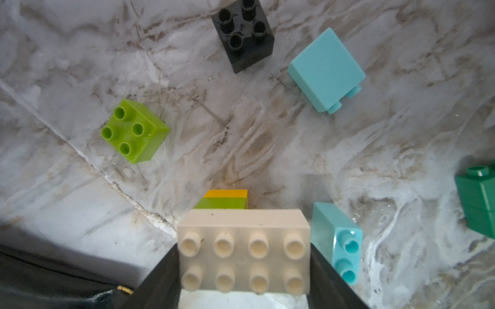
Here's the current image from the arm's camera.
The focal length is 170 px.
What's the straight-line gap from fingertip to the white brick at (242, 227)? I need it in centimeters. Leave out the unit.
2.2
